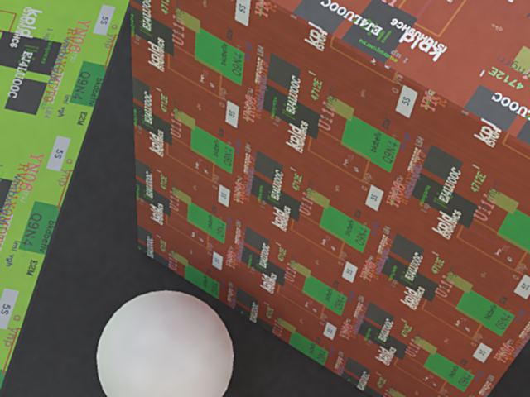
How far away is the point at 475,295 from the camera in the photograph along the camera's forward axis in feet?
1.285

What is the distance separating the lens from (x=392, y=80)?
0.329 meters

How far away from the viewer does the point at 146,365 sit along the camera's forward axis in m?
0.451

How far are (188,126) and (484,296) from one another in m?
0.122

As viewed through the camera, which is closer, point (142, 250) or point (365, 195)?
point (365, 195)

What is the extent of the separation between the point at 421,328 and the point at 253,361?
105 millimetres

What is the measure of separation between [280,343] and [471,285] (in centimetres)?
14.8

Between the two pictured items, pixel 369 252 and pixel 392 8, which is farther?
pixel 369 252

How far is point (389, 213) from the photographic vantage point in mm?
384

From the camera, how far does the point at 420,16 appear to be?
33.6cm

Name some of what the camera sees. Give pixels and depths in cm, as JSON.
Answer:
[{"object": "ball", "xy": [165, 349], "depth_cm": 45.1}]

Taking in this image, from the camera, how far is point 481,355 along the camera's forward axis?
1.382ft

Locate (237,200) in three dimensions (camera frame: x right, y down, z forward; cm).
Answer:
(-1.1, 0.1, 44.0)

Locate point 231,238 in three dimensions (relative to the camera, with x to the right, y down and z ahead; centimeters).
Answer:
(-1.4, 1.6, 46.8)

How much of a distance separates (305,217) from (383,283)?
3.8 centimetres

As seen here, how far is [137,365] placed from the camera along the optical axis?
45.2 centimetres

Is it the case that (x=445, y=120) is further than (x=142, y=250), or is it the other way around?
(x=142, y=250)

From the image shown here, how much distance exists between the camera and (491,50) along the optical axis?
332 millimetres
